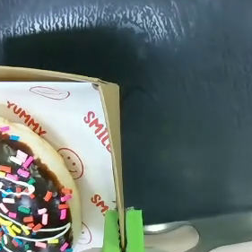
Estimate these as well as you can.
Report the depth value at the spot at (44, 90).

13.2 cm.

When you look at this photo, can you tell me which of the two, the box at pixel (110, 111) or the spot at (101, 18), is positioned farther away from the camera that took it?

The spot at (101, 18).

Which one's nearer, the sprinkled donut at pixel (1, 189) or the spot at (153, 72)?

The sprinkled donut at pixel (1, 189).

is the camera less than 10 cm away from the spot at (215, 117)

Nope.

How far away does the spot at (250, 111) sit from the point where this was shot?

27.2 cm.

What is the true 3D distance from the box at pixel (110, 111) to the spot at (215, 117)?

16.3 cm.

